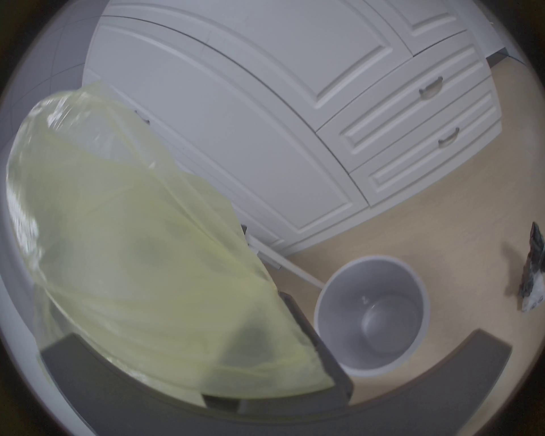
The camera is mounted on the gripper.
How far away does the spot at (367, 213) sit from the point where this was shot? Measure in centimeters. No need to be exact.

57 centimeters

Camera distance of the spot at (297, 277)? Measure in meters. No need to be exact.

0.74 meters

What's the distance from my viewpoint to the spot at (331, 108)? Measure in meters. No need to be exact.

0.33 meters

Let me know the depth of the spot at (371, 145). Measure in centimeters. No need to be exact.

37 centimeters

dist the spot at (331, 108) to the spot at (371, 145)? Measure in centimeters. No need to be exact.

17 centimeters

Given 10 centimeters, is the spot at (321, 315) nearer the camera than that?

no

